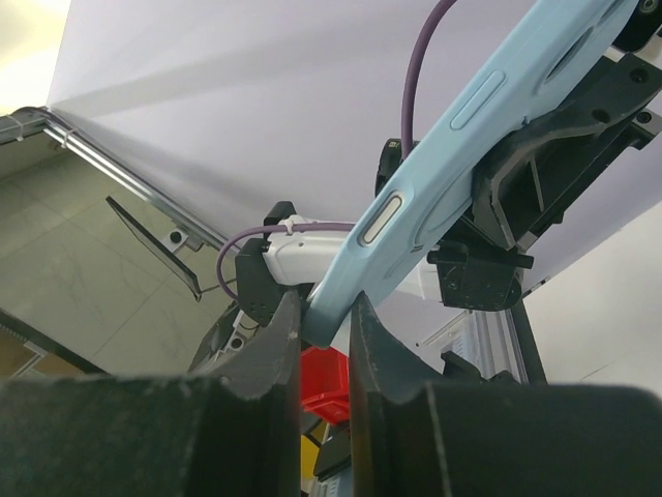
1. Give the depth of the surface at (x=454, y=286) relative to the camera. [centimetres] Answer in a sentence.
The distance from the camera to the surface at (x=454, y=286) is 31.9 cm.
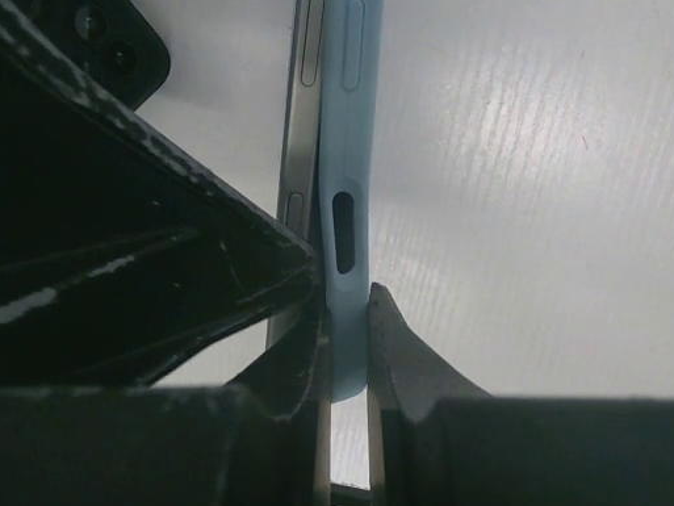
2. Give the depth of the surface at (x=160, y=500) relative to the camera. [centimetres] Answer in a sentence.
The distance from the camera to the surface at (x=160, y=500) is 3.1 cm.
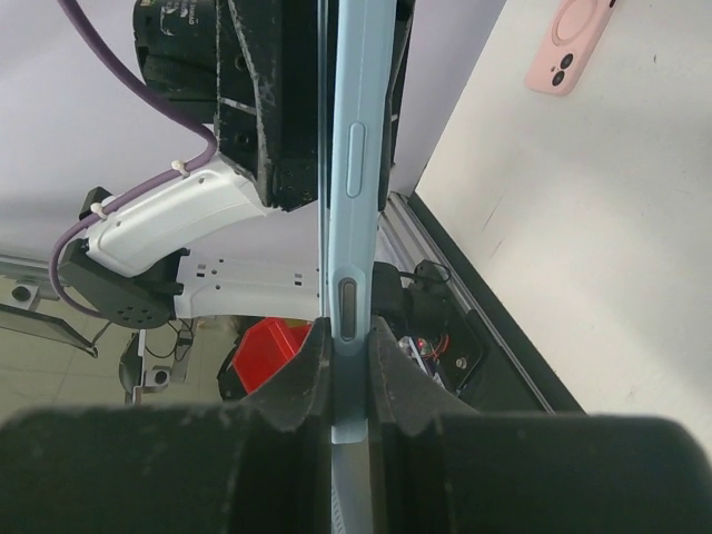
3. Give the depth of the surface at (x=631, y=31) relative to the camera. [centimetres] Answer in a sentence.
The distance from the camera to the surface at (x=631, y=31) is 40.3 cm.
